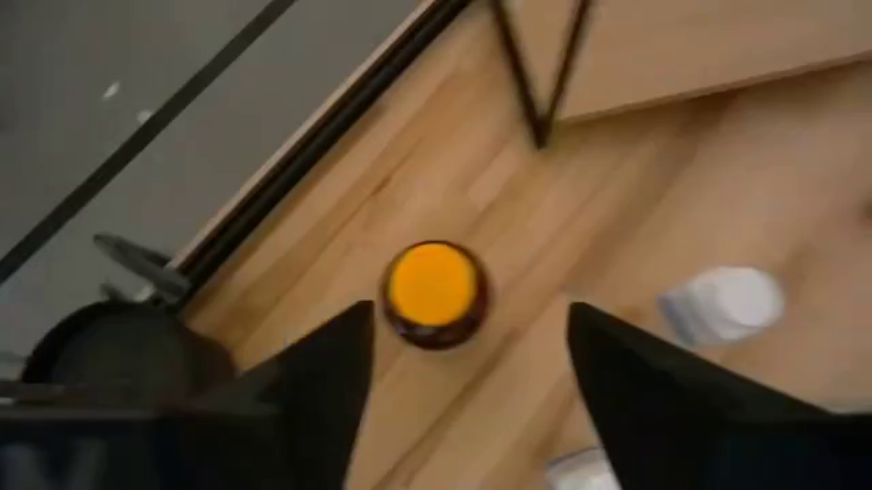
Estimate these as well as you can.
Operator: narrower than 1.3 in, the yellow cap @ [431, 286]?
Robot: No.
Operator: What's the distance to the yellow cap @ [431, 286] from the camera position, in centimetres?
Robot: 24.5
